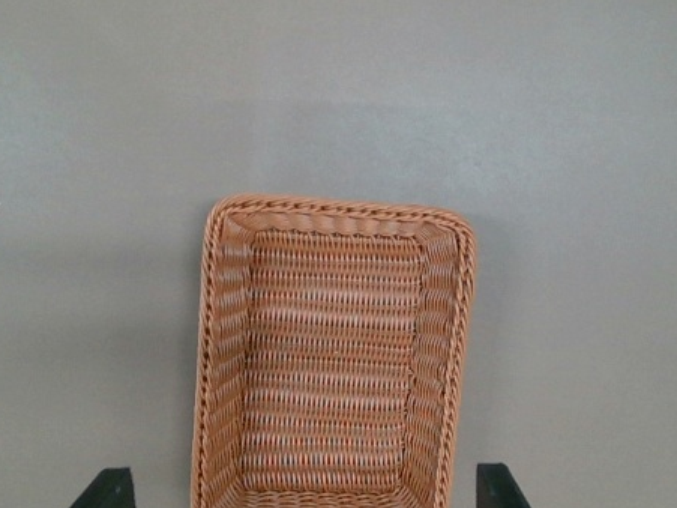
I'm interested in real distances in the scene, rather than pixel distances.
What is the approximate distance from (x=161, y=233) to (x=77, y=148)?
115 mm

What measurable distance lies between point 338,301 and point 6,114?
370 millimetres

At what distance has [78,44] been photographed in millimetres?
558

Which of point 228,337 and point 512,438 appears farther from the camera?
point 512,438

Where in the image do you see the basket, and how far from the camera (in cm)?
[333,208], 52.5 cm

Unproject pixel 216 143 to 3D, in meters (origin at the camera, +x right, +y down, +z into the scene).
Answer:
(-0.118, -0.107, 0.569)

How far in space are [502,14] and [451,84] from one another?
8.2 centimetres

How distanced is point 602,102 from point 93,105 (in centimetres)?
49.6

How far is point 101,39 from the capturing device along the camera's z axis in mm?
558

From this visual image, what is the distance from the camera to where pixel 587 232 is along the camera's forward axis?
581mm

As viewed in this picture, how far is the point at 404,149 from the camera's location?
571 mm

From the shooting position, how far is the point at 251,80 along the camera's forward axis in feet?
1.846

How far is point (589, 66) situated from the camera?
0.563 metres

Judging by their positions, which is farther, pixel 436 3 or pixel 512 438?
pixel 512 438

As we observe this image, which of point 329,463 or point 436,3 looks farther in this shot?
point 329,463

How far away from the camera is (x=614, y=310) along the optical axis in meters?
0.589

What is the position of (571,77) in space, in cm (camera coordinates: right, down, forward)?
(22.7, -17.2, 56.4)

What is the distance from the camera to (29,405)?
59.5cm
